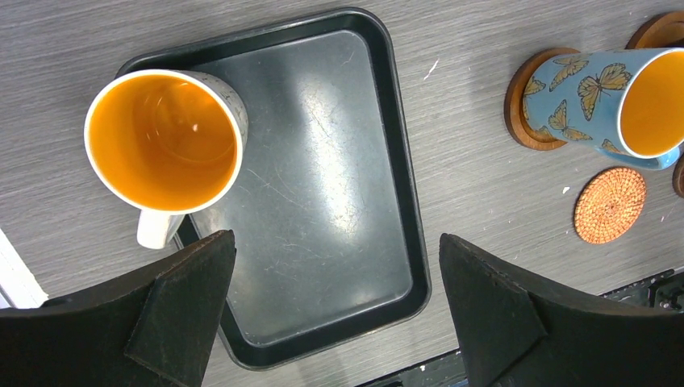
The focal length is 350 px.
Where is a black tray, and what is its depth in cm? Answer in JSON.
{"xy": [323, 202], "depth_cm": 37.1}
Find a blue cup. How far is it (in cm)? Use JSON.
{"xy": [577, 98], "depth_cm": 30.0}
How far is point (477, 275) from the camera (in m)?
0.11
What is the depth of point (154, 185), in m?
0.24
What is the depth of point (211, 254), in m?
0.12
